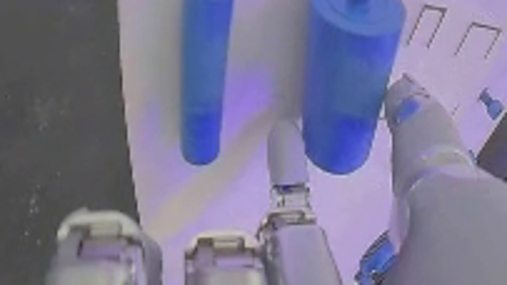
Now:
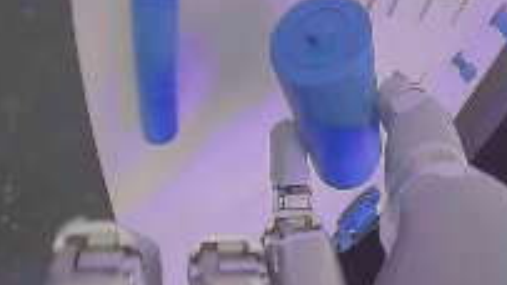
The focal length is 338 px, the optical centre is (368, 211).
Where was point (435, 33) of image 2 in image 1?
[469, 67]
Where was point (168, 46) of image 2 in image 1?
[219, 57]
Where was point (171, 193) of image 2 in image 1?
[203, 220]
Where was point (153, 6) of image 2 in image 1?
[206, 13]
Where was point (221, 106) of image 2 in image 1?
[261, 131]
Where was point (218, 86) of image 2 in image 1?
[260, 109]
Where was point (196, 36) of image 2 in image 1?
[242, 54]
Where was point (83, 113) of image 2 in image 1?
[120, 126]
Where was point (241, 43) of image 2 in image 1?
[285, 66]
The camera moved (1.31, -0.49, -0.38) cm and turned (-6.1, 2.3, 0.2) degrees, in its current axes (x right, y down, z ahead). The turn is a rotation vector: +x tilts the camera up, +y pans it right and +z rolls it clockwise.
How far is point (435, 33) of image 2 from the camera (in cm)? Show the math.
In image 1: (469, 67)
Lens distortion: too large to triangulate
Depth by eye: about 18.5 cm
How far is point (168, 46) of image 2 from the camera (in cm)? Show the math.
In image 1: (219, 57)
Lens distortion: too large to triangulate
Depth by eye: about 8.5 cm
